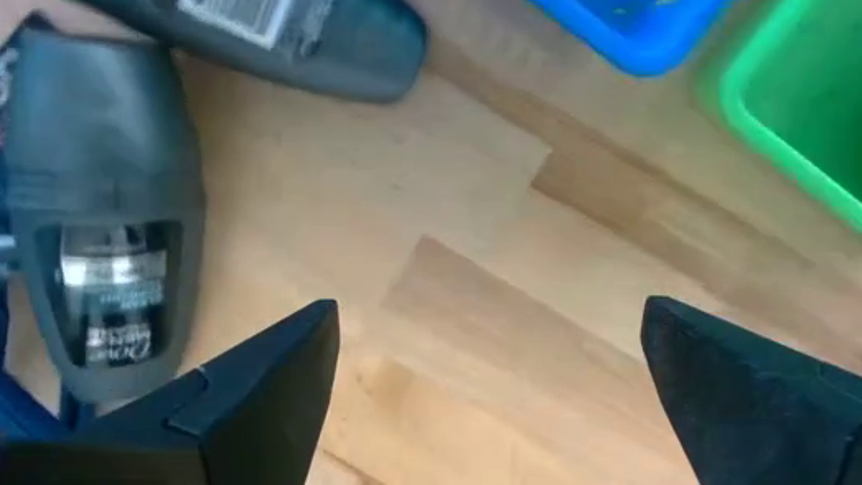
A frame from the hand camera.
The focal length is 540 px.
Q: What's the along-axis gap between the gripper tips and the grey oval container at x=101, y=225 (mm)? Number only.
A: 30
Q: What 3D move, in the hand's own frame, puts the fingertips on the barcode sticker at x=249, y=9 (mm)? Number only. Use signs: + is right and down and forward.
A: -60, -62, 45
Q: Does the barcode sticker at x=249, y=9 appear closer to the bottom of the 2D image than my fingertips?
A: no
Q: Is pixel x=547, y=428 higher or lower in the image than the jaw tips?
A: lower
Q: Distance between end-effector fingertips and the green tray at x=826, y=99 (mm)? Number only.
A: 125
